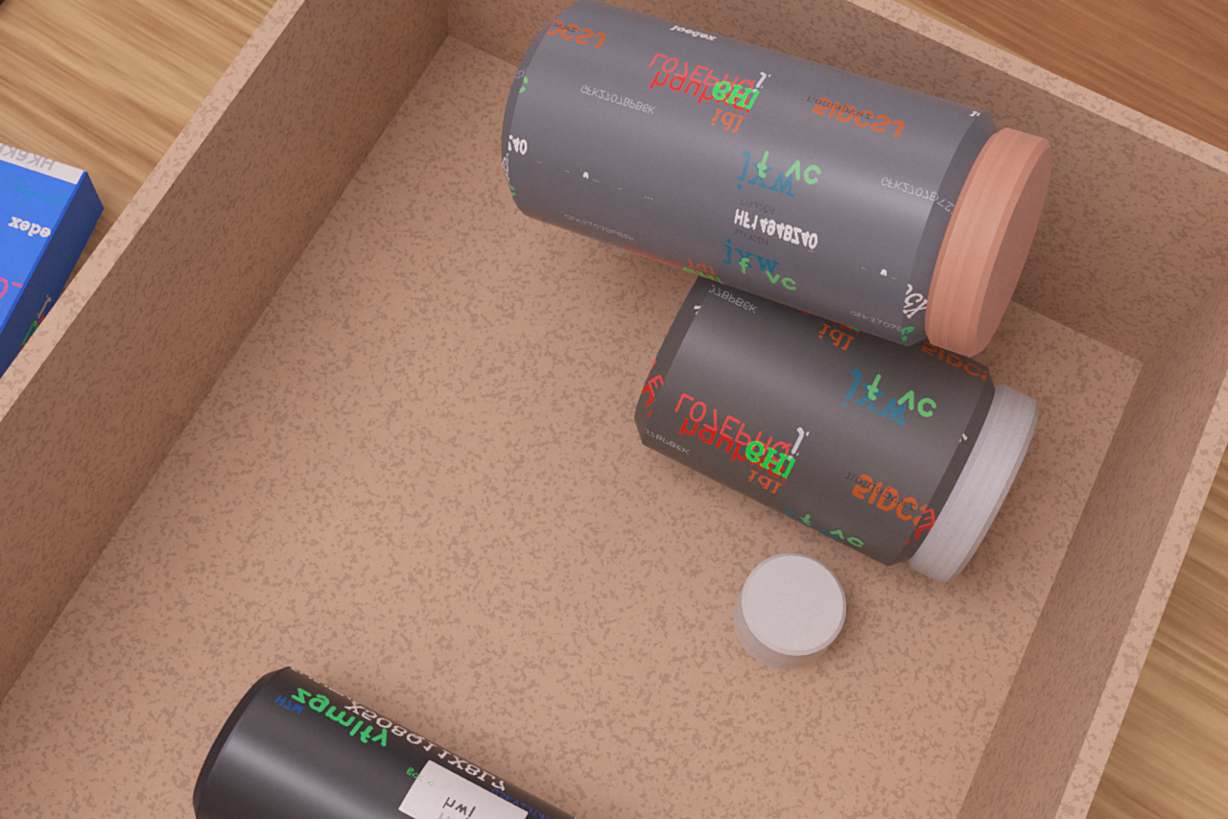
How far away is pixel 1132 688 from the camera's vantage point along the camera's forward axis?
0.412 metres

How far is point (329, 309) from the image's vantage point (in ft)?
1.854

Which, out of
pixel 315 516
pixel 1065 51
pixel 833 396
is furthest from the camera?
pixel 1065 51

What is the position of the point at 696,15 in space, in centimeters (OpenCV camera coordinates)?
(2.7, -13.0, 52.9)

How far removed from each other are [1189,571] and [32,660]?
1.273 feet

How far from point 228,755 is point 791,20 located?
28.2cm

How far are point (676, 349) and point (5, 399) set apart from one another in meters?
0.195

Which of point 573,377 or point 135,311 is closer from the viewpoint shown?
point 135,311

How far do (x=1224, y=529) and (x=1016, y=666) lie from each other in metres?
0.095

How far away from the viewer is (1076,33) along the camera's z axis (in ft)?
5.633

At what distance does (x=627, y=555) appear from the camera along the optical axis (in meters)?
0.539

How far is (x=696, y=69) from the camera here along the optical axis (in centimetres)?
45.9

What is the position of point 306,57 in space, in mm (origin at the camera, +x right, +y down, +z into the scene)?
(-95, -109, 495)

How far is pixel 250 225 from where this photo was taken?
0.516 m

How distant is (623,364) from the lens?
1.853 feet

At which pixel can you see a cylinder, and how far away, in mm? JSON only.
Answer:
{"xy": [789, 611], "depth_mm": 512}

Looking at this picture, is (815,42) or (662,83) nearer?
(662,83)

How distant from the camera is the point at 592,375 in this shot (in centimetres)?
56.3
